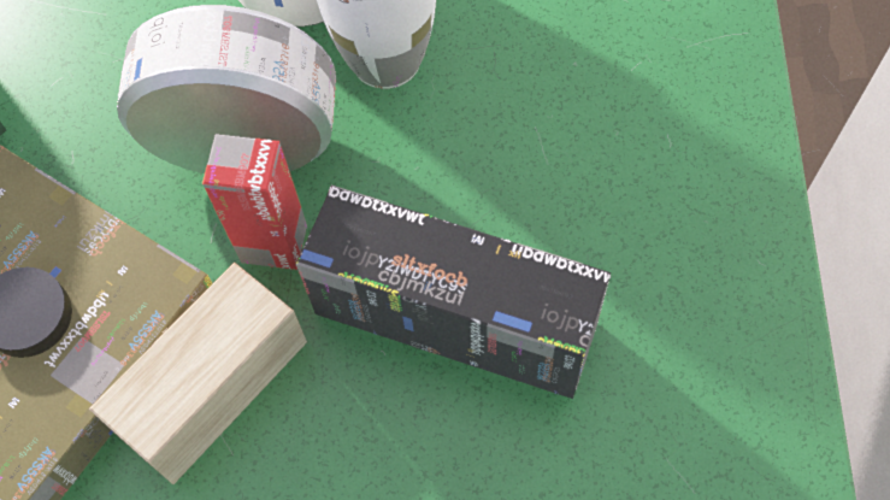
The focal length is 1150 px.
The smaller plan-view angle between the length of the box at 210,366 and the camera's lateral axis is 50 degrees.
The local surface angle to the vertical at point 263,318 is 90 degrees.
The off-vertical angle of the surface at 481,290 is 90 degrees.
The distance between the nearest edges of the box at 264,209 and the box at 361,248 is 0.6 inches.
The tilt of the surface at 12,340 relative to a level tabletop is 0 degrees.
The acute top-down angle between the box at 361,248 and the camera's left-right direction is 20 degrees.
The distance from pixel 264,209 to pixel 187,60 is 2.4 inches.
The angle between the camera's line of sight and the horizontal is 66 degrees.
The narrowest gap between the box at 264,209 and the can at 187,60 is 0.7 inches.
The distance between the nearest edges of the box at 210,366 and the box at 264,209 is 0.6 inches.
